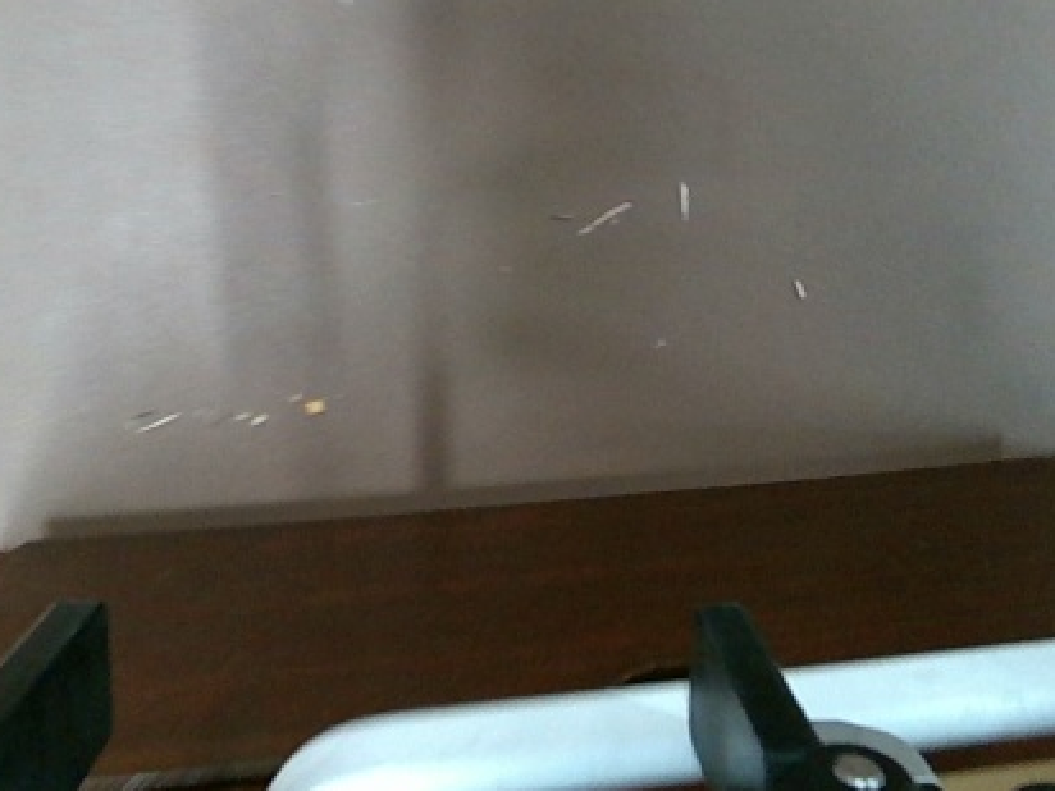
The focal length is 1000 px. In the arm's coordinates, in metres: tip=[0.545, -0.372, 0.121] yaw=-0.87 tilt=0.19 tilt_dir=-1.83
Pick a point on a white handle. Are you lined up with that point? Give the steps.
White handle: at (610, 741)
Going straight down, the gripper lands at: (380, 361)
Offset right in the picture: about 0.031 m
Offset up in the picture: about -0.009 m
Picture right, in the arm's axes = (cos(yaw), sin(yaw)) = (cos(-0.87), sin(-0.87)) = (0.645, -0.764)
Picture up, in the arm's axes = (-sin(yaw), cos(yaw)) = (0.764, 0.645)
Move = offset right * picture right + offset up * picture up = 0.031 * (0.645, -0.764) + (-0.009) * (0.764, 0.645) = (0.013, -0.029) m
Target = tip + move = (0.545, -0.372) + (0.013, -0.029) = (0.558, -0.401) m
Length of the move = sqrt(0.013^2 + (-0.029)^2) = 0.032 m
Lined up (within 0.02 m)? 0.032 >= 0.02, so no
